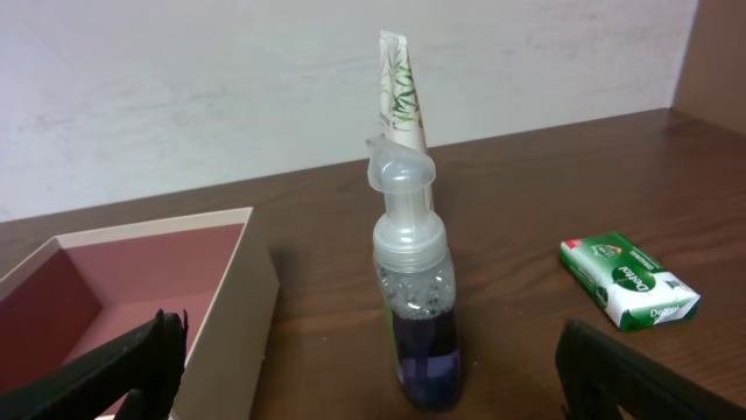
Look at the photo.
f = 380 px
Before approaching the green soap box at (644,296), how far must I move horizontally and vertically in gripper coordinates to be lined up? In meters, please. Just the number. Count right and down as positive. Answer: (0.198, 0.100)
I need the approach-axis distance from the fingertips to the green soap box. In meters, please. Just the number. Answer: 0.151
